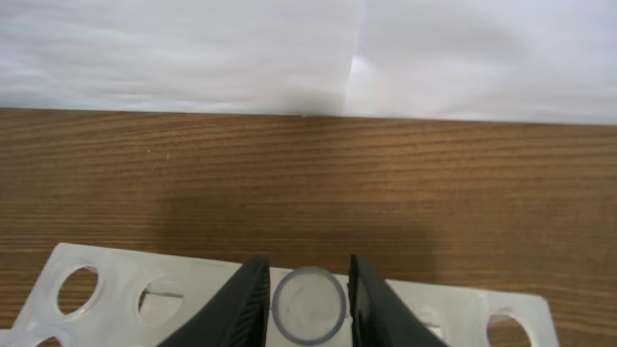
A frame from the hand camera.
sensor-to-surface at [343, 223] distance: 224 millimeters
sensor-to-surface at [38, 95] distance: 267 millimeters
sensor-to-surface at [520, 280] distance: 204 millimeters
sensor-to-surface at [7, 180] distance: 241 millimeters
